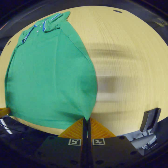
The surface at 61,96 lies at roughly 16.2 cm from the camera.
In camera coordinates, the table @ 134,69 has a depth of 14.3 cm.
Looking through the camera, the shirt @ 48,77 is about 17.1 cm away.
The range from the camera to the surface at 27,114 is 17.6 cm.
